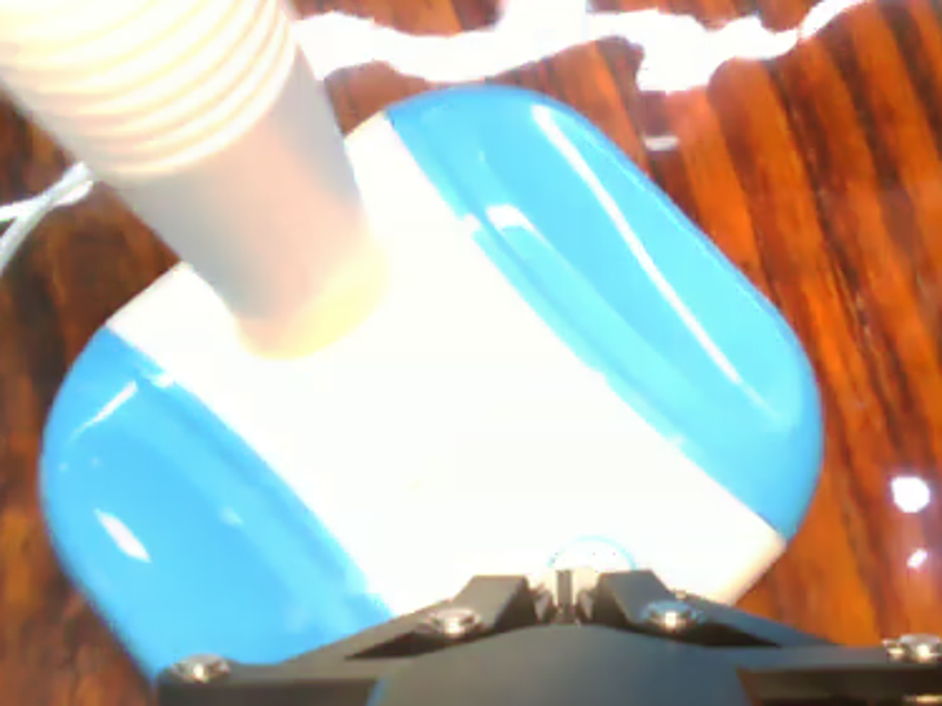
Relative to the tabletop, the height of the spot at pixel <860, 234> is 0.0 centimeters.
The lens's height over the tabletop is 31.1 centimeters.
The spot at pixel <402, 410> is 3.4 centimeters above the tabletop.
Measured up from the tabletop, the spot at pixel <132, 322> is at 2.8 centimeters.
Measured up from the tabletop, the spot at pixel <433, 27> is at 0.0 centimeters.
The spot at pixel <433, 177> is 3.4 centimeters above the tabletop.
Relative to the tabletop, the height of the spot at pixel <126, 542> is 3.2 centimeters.
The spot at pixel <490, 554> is 3.3 centimeters above the tabletop.
